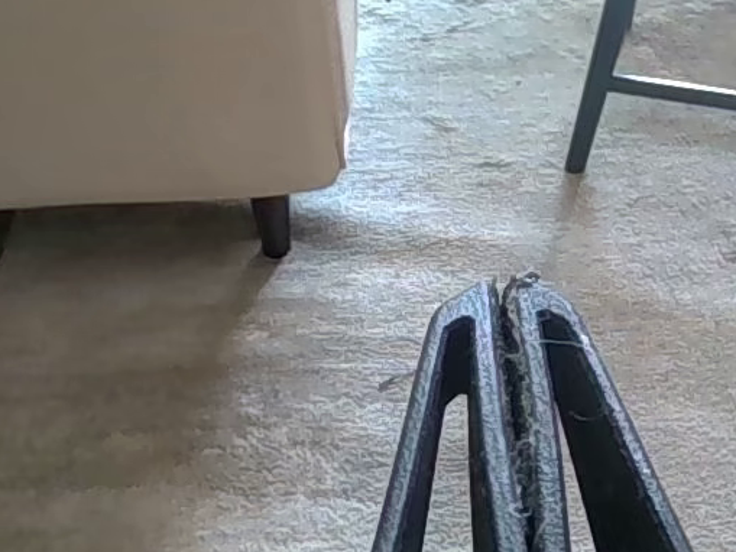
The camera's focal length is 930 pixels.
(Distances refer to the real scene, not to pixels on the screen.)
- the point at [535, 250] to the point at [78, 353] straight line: 52.2 centimetres
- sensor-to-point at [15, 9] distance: 83.4 centimetres
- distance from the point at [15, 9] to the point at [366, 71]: 61.1 centimetres
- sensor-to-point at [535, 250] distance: 108.0 centimetres
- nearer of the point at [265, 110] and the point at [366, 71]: the point at [265, 110]
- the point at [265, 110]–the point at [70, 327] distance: 35.0 centimetres
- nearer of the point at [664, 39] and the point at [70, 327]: the point at [70, 327]
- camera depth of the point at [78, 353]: 101.9 centimetres
